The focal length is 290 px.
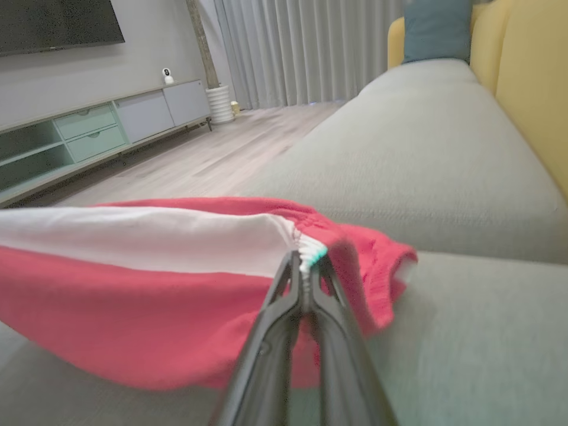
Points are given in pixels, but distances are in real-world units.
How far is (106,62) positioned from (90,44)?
0.190m

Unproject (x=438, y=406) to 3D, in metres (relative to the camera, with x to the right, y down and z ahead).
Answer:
(0.080, 0.101, 0.138)

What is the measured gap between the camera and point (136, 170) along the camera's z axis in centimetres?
225.4

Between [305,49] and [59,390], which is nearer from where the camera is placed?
[59,390]

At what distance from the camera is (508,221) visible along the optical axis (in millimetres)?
358

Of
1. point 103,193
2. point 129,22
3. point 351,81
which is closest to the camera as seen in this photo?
point 103,193

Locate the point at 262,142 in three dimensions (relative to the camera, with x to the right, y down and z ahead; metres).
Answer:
(-0.164, -0.545, 2.331)

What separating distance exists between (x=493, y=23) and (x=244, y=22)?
118.15 inches

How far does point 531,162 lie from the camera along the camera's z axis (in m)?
0.465

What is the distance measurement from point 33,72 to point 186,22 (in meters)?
1.662

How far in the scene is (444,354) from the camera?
16.4cm

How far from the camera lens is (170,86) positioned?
2.626 m

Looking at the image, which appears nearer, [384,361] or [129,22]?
[384,361]

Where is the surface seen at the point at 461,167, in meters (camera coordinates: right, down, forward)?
(0.282, -0.073, 0.451)

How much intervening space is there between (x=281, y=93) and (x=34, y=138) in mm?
2562

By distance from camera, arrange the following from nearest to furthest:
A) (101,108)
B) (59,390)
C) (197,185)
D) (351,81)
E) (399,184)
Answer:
(59,390) → (399,184) → (197,185) → (101,108) → (351,81)

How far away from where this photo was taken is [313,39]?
3287 millimetres

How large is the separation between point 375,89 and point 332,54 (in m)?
2.274

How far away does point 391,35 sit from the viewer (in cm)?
229.2

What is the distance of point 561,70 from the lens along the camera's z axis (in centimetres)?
49.4

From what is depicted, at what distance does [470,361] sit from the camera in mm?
157

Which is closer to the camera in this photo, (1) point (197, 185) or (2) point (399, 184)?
(2) point (399, 184)

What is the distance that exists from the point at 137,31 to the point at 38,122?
54.21 inches
